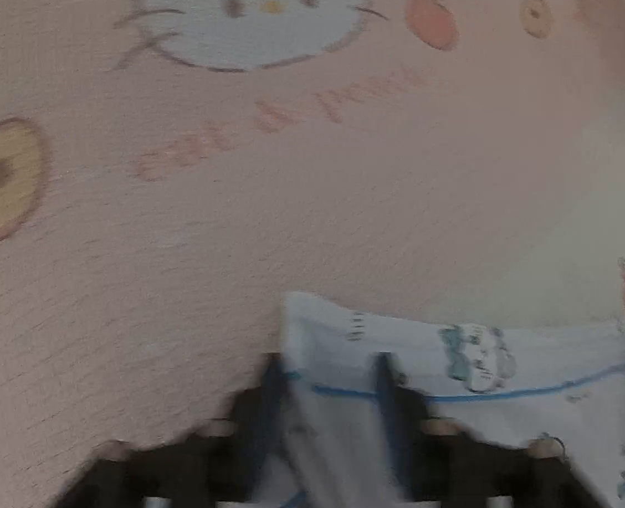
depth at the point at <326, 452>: 11.3 centimeters.
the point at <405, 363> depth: 13.8 centimeters.
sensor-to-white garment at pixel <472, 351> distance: 14.5 centimeters.
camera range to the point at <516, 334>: 15.2 centimeters.
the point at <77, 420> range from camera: 10.1 centimeters.
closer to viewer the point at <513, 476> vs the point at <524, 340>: The point at <513, 476>.
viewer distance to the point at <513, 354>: 14.7 centimeters.
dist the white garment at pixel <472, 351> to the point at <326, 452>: 8.3 centimeters.
